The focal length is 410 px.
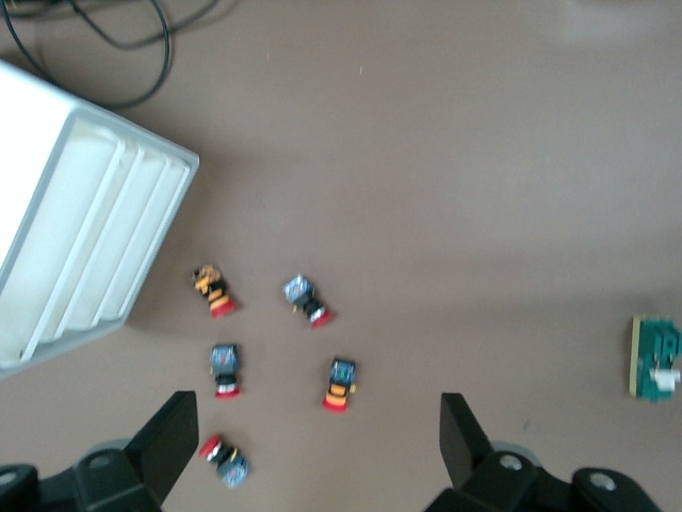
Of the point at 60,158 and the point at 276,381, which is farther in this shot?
the point at 276,381

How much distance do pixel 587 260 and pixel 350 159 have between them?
394 mm

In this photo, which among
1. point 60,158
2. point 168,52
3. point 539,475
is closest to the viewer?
point 539,475

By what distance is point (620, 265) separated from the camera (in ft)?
2.06

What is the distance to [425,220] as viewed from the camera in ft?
2.04

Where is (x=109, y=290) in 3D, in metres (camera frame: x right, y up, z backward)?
(-0.317, -0.040, -0.553)

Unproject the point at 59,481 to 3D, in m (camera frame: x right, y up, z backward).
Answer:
(-0.073, -0.056, -0.104)

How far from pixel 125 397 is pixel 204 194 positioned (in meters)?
0.34

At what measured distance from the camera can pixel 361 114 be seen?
0.61 meters

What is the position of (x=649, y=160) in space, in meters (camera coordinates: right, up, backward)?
(0.458, 0.150, -0.614)

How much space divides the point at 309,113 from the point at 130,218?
0.29 meters

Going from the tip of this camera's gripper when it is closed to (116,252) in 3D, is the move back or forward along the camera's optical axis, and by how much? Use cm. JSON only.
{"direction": "forward", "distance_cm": 36.6}

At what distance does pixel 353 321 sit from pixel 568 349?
0.34 metres

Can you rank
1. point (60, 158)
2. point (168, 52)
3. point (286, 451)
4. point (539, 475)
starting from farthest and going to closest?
point (286, 451) → point (168, 52) → point (60, 158) → point (539, 475)

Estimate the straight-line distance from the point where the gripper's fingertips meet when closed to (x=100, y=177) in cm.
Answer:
37.0

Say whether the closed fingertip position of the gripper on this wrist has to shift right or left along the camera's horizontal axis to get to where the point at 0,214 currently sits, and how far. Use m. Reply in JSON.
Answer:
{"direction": "left", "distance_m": 0.280}

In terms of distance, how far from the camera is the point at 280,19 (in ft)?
1.97

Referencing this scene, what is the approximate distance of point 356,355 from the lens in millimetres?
639

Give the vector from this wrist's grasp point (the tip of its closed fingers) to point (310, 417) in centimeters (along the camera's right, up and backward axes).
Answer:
(-4.3, -18.4, -48.4)

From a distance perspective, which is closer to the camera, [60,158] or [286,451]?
[60,158]

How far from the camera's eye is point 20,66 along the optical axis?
0.61 metres

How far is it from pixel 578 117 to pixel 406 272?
0.34 meters

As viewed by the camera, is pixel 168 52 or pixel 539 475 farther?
pixel 168 52

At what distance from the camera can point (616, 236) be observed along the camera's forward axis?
2.045 feet

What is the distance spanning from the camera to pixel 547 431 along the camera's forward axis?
25.46 inches

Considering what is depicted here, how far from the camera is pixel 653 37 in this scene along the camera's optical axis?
600 millimetres

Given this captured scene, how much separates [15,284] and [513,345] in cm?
63.1
